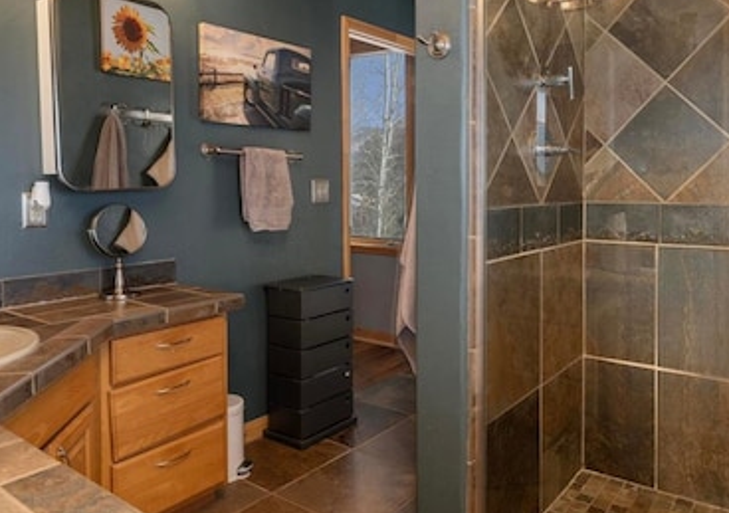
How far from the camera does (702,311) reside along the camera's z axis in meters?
1.94

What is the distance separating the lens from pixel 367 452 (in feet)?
8.47

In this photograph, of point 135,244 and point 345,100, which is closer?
point 135,244

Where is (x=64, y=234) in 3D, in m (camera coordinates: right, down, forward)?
(-1.02, -0.08, 2.04)

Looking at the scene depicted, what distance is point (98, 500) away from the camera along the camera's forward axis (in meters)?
0.74

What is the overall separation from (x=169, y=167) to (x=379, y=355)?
2183mm

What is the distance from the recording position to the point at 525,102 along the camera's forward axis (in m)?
1.68

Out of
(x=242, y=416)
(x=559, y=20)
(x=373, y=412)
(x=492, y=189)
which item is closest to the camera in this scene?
(x=492, y=189)

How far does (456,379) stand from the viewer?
153cm

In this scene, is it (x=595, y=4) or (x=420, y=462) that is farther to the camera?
(x=595, y=4)

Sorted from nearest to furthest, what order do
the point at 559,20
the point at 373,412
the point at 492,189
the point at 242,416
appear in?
the point at 492,189
the point at 559,20
the point at 242,416
the point at 373,412

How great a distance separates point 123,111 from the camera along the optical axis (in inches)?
82.2

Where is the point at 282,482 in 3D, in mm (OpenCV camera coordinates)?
(-307, 851, 2342)

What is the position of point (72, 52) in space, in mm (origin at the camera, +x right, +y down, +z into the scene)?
(-963, -681, 1918)

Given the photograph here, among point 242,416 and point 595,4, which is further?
point 242,416

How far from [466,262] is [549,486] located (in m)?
0.96

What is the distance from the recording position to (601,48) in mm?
2004

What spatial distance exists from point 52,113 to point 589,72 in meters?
1.86

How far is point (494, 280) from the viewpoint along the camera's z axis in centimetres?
156

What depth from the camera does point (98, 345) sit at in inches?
64.7

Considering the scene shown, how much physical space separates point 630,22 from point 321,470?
2065 millimetres

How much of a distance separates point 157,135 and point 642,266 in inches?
72.7

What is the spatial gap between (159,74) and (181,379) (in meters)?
1.12
